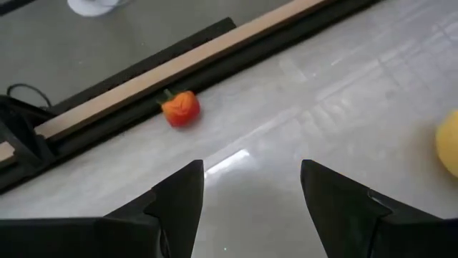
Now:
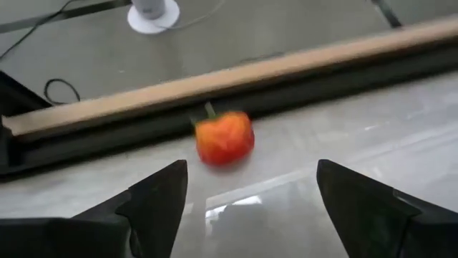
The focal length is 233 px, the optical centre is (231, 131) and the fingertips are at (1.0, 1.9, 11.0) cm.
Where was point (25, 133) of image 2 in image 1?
[52, 136]
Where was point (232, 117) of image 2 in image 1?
[181, 95]
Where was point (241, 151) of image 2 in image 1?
[192, 114]
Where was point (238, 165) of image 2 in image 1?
[195, 123]
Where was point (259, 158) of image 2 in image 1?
[214, 116]
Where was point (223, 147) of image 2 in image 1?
[181, 114]
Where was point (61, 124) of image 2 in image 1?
[72, 125]
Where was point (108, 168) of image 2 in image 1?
[114, 145]
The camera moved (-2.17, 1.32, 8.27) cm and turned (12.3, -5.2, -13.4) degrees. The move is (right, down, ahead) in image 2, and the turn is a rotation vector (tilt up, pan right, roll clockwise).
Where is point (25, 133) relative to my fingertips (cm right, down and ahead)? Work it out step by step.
Match in image 1: (52, 136)
Lens distortion: small
With the camera's turn undone = (52, 136) rotated by (-12.3, 5.2, 13.4) degrees = (80, 147)
Disparity in x = 80 - 25 = 55 px
Pixels from centre = 80 - 231 = -151 px
Depth = (focal length * move right - pixels from centre * move ahead) / disparity = (233 * (-2.17) - (-151) * 8.27) / 55 = (-505.61 - (-1248.77)) / 55 = 743.16 / 55 = 13.5 cm
Right of the camera ≈ -12.1 cm
Down from the camera ≈ 0.1 cm
From the fingertips = (right, down, depth) - fingertips = (-12.1, 0.1, 13.5) - (1.0, 1.9, 11.0) = (-13.1, -1.8, 2.5) cm
Between the fingers? no
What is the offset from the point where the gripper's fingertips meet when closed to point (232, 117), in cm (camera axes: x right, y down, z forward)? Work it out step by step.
Match in image 1: (181, 95)
Lens distortion: small
With the camera's turn undone = (181, 95) rotated by (-12.3, 5.2, 13.4) degrees = (207, 137)
Disparity in x = 207 - 232 = -25 px
Pixels from centre = 207 - 231 = -24 px
Depth = (focal length * move right - pixels from centre * move ahead) / disparity = (233 * (-2.17) - (-24) * 8.27) / (-25) = (-505.61 - (-198.48)) / (-25) = -307.13 / (-25) = 12.3 cm
Right of the camera = (x - centre x) * depth / focal length = (232 - 231) * 12.3 / 233 = 0.1 cm
Down from the camera = (y - centre y) * depth / focal length = (117 - 131) * 12.3 / 233 = -0.7 cm
From the fingertips = (right, down, depth) - fingertips = (0.1, -0.7, 12.3) - (1.0, 1.9, 11.0) = (-0.9, -2.6, 1.3) cm
Between the fingers? no
